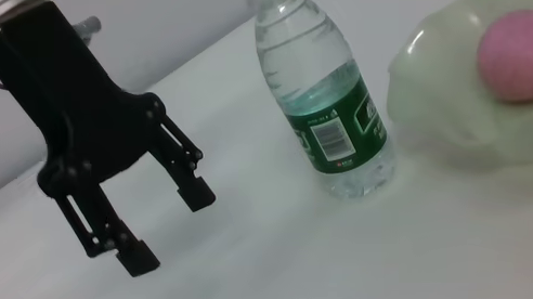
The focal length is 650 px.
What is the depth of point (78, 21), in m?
0.813
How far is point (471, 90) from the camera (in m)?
0.491
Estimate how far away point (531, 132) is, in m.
0.383
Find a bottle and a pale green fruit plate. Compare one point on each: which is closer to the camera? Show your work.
Bottle: at (309, 67), depth ≈ 41.9 cm
Pale green fruit plate: at (439, 98), depth ≈ 48.7 cm
Depths: 41.9 < 48.7
Closer: bottle
